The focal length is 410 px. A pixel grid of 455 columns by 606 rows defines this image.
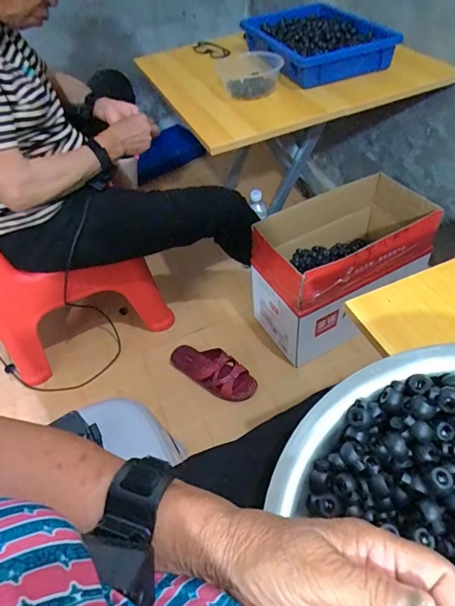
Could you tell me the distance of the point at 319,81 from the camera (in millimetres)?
927

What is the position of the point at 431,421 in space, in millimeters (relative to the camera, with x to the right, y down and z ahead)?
(151, 88, 303)

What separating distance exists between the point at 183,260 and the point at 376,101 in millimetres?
684

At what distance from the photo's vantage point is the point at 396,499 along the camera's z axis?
0.30 meters

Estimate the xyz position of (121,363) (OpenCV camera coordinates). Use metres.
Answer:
(-0.278, 0.159, 1.070)

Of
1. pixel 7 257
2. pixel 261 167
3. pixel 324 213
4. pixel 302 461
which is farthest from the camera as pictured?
pixel 261 167

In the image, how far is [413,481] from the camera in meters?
0.29

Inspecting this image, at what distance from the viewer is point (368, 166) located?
1.32 m

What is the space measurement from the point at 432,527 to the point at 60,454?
254 mm

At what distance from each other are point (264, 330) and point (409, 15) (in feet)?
2.82

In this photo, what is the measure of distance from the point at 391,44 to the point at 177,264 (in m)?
0.78

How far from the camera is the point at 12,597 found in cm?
14.8

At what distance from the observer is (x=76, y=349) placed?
1129mm

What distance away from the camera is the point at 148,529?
252 mm

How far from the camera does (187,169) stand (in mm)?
1779

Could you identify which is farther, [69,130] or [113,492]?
[69,130]

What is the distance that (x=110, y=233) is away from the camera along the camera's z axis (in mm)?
859

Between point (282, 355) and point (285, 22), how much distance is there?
0.90 metres

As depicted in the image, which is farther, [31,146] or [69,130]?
[69,130]

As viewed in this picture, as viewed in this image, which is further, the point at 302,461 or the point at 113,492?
the point at 302,461

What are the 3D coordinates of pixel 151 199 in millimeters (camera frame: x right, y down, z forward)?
(-162, -220, 870)

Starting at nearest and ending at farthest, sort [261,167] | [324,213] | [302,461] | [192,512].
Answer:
[192,512], [302,461], [324,213], [261,167]

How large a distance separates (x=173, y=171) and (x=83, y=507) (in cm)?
169.7
